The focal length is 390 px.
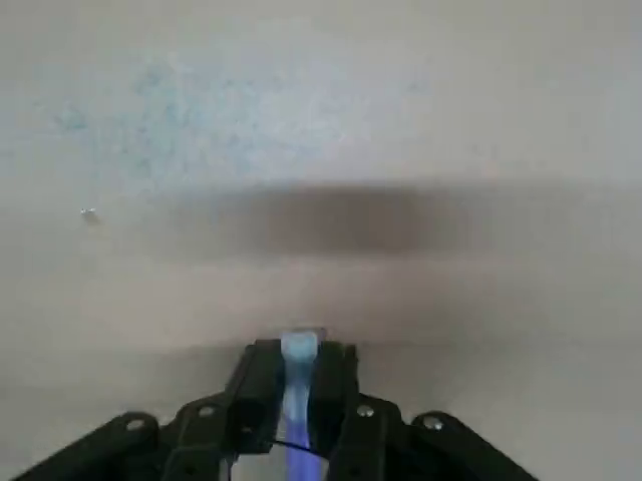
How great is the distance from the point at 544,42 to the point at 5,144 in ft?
0.734

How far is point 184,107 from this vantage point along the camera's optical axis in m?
0.158

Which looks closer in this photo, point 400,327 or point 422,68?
point 422,68

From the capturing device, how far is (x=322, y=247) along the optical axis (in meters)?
0.167

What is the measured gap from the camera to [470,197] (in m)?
0.161

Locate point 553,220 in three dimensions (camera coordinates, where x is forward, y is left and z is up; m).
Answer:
(0.162, -0.096, 0.010)

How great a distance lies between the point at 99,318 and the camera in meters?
0.177

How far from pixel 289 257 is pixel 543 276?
0.110 metres

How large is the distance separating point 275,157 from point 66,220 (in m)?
0.097

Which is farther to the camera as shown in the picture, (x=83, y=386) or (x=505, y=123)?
(x=83, y=386)

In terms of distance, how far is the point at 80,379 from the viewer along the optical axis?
0.601ft

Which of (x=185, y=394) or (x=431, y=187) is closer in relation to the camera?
(x=431, y=187)

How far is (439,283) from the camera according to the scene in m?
0.169

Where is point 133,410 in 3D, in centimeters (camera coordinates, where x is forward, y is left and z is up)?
(18.5, 9.2, -8.0)

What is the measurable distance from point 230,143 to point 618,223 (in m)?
0.166

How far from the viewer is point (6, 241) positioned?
0.562ft

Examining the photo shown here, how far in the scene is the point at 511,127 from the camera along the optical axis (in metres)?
0.155
